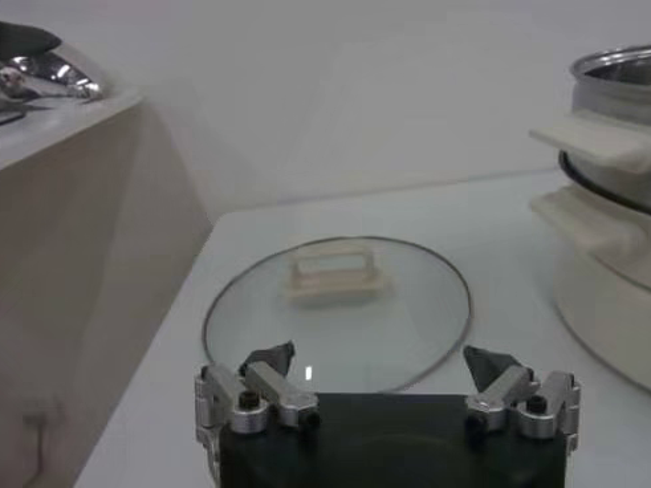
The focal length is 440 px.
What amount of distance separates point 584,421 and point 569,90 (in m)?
0.53

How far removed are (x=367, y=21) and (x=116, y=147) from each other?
42.5 cm

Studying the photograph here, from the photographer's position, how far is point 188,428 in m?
0.36

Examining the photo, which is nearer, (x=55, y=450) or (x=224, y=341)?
(x=224, y=341)

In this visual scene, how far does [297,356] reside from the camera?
414 mm

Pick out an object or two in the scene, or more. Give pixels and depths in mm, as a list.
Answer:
- lid (337, 318): 451 mm

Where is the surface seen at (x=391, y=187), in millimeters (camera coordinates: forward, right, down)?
(721, 111, -94)

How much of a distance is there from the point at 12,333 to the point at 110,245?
291 millimetres

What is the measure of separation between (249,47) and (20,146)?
329 millimetres

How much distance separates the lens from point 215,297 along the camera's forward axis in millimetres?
516

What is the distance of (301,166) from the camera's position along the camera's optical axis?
2.325 feet

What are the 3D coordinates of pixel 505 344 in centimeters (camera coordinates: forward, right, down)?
(38.4, 16.5, 9.1)

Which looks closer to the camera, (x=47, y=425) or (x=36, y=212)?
(x=36, y=212)

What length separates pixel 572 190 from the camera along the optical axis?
0.32 meters

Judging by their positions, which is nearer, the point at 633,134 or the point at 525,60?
the point at 633,134

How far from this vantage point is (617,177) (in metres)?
0.27

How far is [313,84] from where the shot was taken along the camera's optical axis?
2.126 ft

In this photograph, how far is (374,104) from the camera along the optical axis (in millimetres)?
658
